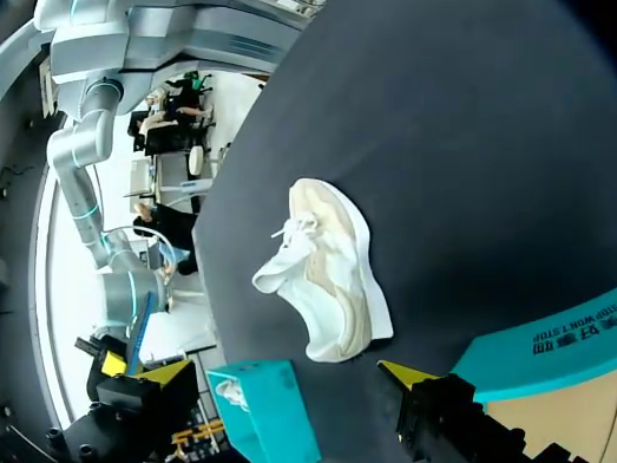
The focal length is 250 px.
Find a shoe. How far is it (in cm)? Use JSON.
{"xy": [319, 271], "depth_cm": 30.5}
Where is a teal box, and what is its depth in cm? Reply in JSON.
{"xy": [271, 432], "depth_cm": 48.6}
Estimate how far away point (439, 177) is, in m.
0.245
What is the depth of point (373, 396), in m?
0.371
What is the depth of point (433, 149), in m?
0.241
